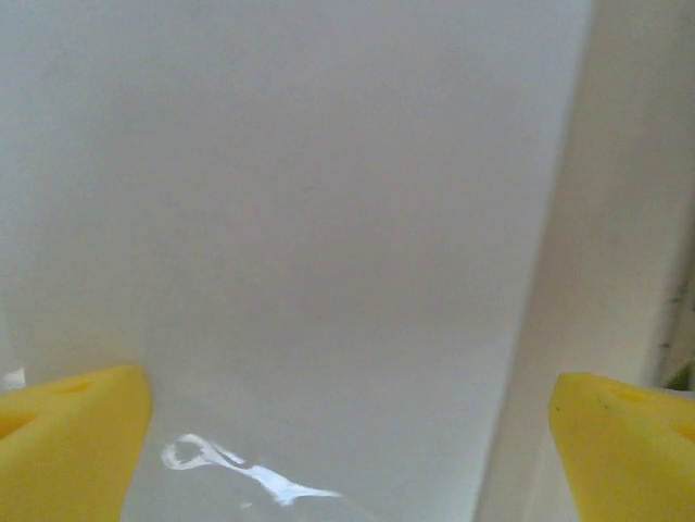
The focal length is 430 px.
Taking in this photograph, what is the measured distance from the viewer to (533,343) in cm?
11.4

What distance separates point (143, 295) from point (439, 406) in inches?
3.05

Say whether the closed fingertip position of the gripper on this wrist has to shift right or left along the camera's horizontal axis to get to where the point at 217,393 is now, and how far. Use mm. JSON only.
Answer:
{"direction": "left", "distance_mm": 31}

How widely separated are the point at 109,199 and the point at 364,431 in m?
0.080

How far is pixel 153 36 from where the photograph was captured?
81 mm

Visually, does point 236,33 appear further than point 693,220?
No

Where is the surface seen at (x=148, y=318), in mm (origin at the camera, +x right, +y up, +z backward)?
(-43, -13, -92)

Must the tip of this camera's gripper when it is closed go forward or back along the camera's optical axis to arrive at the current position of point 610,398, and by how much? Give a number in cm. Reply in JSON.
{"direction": "back", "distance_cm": 1.8}

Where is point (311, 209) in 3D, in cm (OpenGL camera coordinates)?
(-0.8, 1.1, -9.4)

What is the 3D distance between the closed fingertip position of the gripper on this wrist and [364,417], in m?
0.017

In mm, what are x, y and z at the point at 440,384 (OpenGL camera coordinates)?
(25, -33, -110)

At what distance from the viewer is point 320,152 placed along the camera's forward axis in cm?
9.2

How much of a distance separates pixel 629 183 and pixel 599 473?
0.073 m

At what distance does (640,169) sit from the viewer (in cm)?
10.9

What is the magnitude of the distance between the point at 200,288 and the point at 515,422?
92 mm

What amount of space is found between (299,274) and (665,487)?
0.241 ft

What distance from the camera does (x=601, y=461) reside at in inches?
3.05

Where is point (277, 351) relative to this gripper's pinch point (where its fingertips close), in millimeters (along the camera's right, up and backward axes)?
(-17, 8, -4)

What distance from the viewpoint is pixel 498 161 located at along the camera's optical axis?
10.1 centimetres

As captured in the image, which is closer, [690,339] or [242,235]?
[242,235]

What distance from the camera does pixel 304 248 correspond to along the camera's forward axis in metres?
0.096

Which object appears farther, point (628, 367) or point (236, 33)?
point (628, 367)

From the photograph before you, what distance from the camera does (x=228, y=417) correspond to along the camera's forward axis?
0.328 ft

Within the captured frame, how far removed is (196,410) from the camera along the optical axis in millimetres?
98
